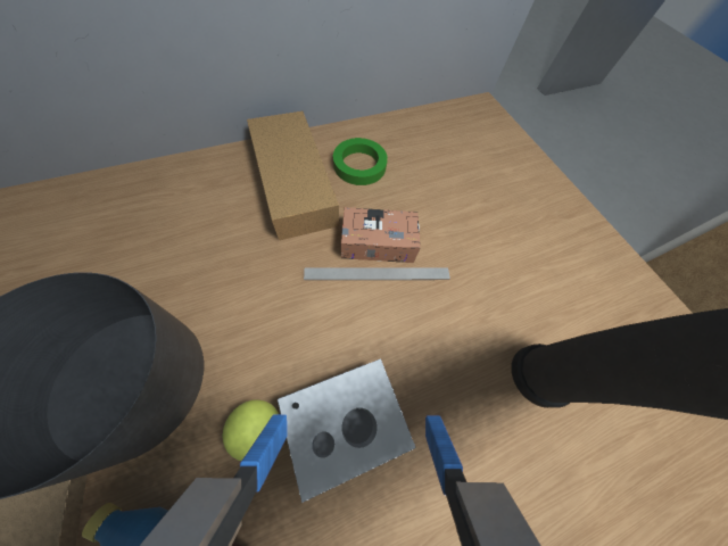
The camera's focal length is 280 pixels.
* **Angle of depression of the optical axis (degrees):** 63
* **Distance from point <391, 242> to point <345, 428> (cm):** 27.9
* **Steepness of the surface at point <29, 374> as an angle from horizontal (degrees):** 86
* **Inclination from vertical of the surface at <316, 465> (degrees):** 90
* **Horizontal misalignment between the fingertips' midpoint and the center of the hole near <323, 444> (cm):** 3.7
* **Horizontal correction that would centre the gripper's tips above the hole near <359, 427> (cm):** 1.4
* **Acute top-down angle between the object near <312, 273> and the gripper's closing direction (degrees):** 2
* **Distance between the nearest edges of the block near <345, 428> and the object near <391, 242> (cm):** 18.1
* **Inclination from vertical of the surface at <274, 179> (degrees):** 90
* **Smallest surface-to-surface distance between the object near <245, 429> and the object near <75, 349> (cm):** 6.1
